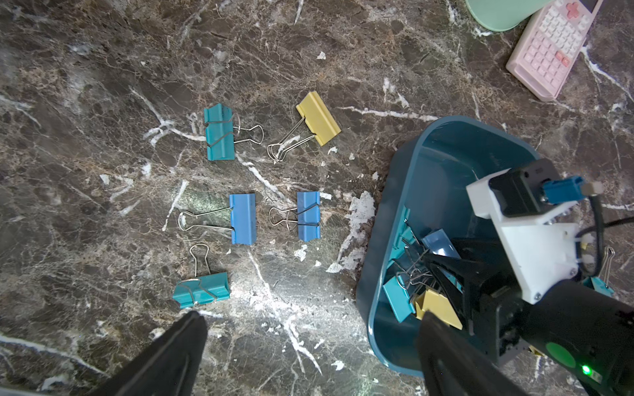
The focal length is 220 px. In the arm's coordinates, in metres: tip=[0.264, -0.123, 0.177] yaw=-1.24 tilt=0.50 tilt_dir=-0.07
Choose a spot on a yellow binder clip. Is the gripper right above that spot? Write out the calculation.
Yellow binder clip: at (315, 114)
Going straight down, the gripper lands at: (280, 242)
Gap right in the picture ≈ 0.039 m
Gap up in the picture ≈ 0.134 m
Picture right, in the arm's axes = (cos(yaw), sin(yaw)) = (cos(-1.24), sin(-1.24)) = (0.325, -0.946)
Picture up, in the arm's axes = (-sin(yaw), cos(yaw)) = (0.946, 0.325)
Move = gap right · picture right + gap up · picture up = 0.039 · (0.325, -0.946) + 0.134 · (0.946, 0.325) = (0.139, 0.007) m
Target = tip + move = (0.264, -0.123) + (0.139, 0.007) = (0.403, -0.116) m
Length of the move = √(0.139² + 0.007²) = 0.139 m
Lined up (within 0.02 m)? 0.139 ≥ 0.02, so no
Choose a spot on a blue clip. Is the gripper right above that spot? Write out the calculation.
Blue clip: at (199, 290)
Going straight down, the gripper lands at: (280, 242)
Gap right in the picture ≈ -0.083 m
Gap up in the picture ≈ -0.038 m
Picture right, in the arm's axes = (cos(yaw), sin(yaw)) = (cos(-1.24), sin(-1.24)) = (0.325, -0.946)
Picture up, in the arm's axes = (-sin(yaw), cos(yaw)) = (0.946, 0.325)
Move = gap right · picture right + gap up · picture up = -0.083 · (0.325, -0.946) + (-0.038) · (0.946, 0.325) = (-0.063, 0.066) m
Target = tip + move = (0.264, -0.123) + (-0.063, 0.066) = (0.201, -0.057) m
Length of the move = √((-0.063)² + 0.066²) = 0.091 m
Lined up (within 0.02 m)? 0.091 ≥ 0.02, so no
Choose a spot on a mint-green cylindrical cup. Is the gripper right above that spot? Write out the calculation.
Mint-green cylindrical cup: at (498, 15)
Going straight down, the gripper lands at: (280, 242)
Gap right in the picture ≈ 0.270 m
Gap up in the picture ≈ 0.258 m
Picture right, in the arm's axes = (cos(yaw), sin(yaw)) = (cos(-1.24), sin(-1.24)) = (0.325, -0.946)
Picture up, in the arm's axes = (-sin(yaw), cos(yaw)) = (0.946, 0.325)
Move = gap right · picture right + gap up · picture up = 0.270 · (0.325, -0.946) + 0.258 · (0.946, 0.325) = (0.332, -0.172) m
Target = tip + move = (0.264, -0.123) + (0.332, -0.172) = (0.596, -0.295) m
Length of the move = √(0.332² + (-0.172)²) = 0.374 m
Lined up (within 0.02 m)? 0.374 ≥ 0.02, so no
